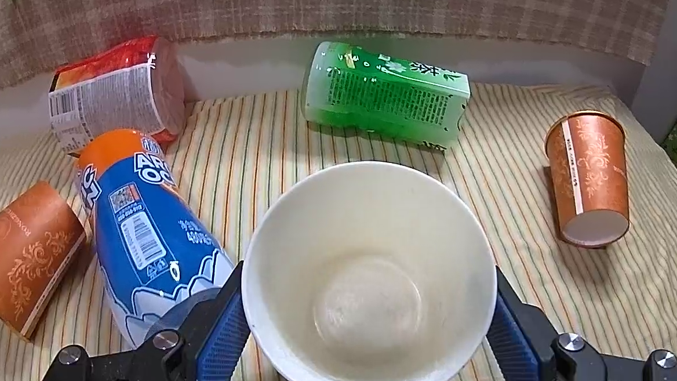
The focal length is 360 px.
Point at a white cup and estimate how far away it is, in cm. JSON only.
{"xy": [368, 283], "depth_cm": 14.0}
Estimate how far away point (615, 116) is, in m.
0.355
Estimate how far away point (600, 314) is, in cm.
19.4
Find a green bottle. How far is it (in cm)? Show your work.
Position in the image: (384, 95)
Edge pixels: (306, 77), (461, 116)
Size in pixels = sqrt((461 - 306)^2 + (116 - 77)^2) = 160 px
True size: about 11.5 cm
Distance from the camera = focal length * true size / size in pixels = 360 * 11.5 / 160 = 25.9 cm
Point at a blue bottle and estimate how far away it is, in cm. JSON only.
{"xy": [144, 228], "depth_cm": 13.4}
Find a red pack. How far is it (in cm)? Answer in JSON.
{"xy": [114, 95], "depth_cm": 19.4}
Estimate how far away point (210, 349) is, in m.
0.074
